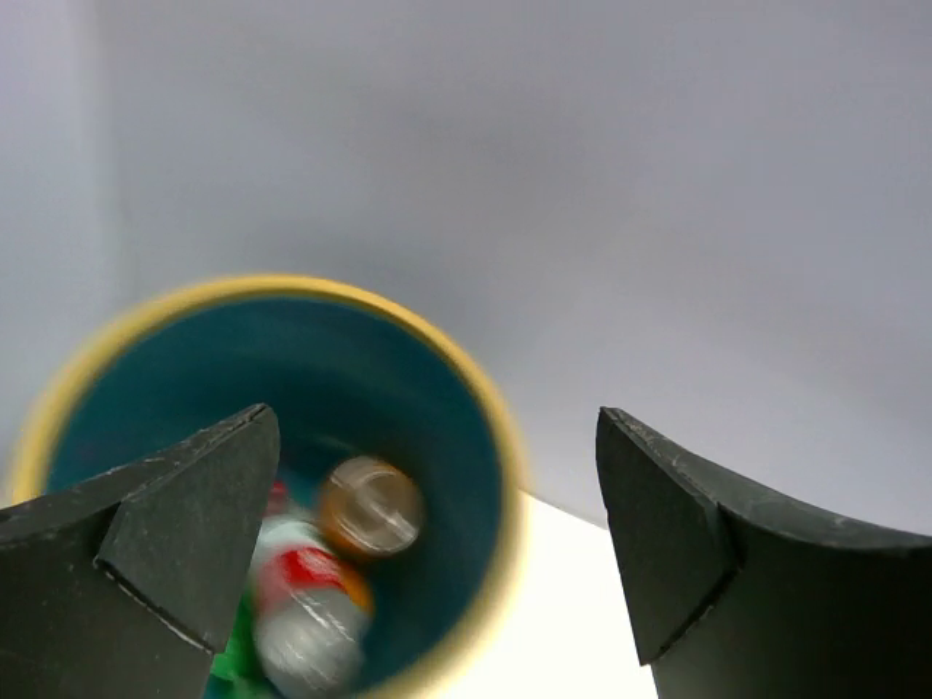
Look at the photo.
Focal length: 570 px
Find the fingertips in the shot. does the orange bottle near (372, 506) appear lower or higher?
In the shot, the orange bottle near (372, 506) appears lower than the fingertips.
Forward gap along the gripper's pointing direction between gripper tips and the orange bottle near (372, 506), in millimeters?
94 mm more.
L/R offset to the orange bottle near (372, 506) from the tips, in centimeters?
About 5.5 cm left, I think.
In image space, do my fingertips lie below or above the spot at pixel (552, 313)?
The fingertips appear below the spot at pixel (552, 313) in the camera image.
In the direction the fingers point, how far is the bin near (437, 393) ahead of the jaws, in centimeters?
13.4 cm ahead.
